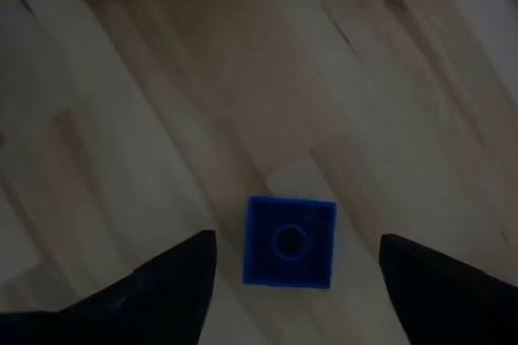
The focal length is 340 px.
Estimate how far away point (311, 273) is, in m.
0.123
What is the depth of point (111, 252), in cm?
14.2
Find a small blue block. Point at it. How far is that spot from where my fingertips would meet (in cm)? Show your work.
Where the fingertips would meet: pixel (302, 245), depth ≈ 10.9 cm
Small blue block: pixel (289, 242), depth ≈ 12.2 cm
Ahead = object depth - fingertip depth = 12.2 - 10.9 = 1.3 cm
Right of the fingertips ≈ -0.3 cm
Down from the fingertips ≈ 0.1 cm
Straight-line distance = √(ahead² + right² + down²) = √(1.3² + (-0.3)² + 0.1²) = 1.3 cm
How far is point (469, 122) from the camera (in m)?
0.148
